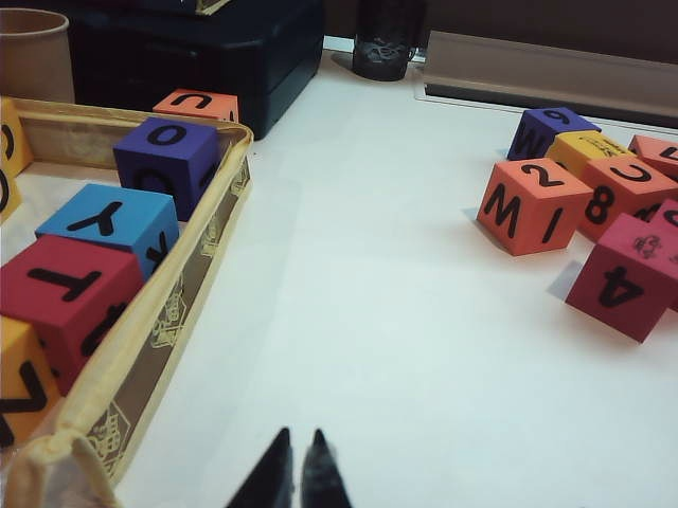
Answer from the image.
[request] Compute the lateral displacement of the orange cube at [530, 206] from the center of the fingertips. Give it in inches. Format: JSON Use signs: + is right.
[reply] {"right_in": 5.2}
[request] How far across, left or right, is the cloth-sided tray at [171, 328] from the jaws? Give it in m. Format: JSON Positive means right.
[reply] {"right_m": -0.082}
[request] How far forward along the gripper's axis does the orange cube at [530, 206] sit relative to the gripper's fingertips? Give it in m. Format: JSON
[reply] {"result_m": 0.241}
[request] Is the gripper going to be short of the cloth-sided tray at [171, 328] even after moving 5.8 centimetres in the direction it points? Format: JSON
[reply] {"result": true}
